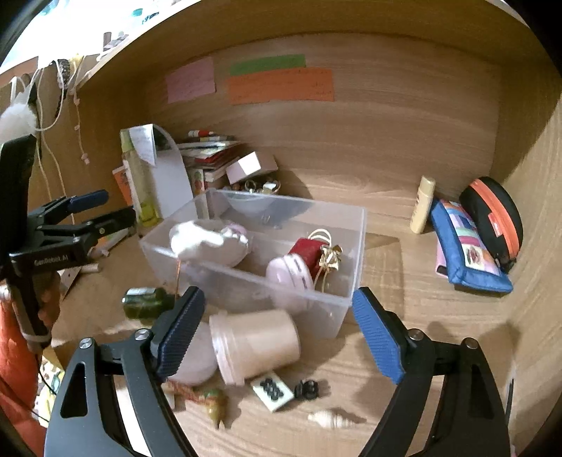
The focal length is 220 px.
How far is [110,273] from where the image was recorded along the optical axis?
0.300 meters

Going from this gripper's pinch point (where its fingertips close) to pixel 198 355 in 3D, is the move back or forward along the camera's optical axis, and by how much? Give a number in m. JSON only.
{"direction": "forward", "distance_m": 0.036}

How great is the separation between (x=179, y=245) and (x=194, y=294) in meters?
0.152

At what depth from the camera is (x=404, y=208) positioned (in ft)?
1.196

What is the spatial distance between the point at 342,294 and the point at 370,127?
0.273 metres

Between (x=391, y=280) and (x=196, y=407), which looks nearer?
(x=196, y=407)

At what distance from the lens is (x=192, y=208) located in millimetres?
320

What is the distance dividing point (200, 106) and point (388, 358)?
511 mm

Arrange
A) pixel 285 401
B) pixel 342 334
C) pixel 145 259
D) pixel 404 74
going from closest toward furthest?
pixel 285 401 < pixel 342 334 < pixel 404 74 < pixel 145 259

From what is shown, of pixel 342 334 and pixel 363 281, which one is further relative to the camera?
pixel 363 281

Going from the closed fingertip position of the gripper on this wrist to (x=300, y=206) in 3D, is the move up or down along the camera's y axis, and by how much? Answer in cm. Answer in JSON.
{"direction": "up", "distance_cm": 7.6}

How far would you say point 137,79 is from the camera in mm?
361

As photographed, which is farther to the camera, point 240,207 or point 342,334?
point 240,207

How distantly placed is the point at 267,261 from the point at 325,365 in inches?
6.57

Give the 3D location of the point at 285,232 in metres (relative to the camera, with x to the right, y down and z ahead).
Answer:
(0.013, -0.004, 0.347)

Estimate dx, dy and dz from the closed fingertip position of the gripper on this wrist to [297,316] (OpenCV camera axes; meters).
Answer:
(0.018, 0.043, 0.070)

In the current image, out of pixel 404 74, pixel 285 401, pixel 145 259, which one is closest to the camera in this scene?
pixel 285 401

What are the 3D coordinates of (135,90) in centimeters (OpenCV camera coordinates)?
(-36.1, -36.7, 37.3)

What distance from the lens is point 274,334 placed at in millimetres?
162

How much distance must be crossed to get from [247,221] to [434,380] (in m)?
0.356

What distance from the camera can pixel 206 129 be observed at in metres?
0.424

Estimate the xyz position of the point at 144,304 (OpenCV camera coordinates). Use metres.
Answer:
(-0.155, 0.082, 0.210)

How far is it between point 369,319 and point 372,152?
0.332 m

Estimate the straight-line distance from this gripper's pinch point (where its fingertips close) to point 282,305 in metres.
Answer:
0.073

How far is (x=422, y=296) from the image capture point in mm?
228

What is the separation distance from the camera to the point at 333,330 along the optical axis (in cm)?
19.4

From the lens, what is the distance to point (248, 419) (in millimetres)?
137
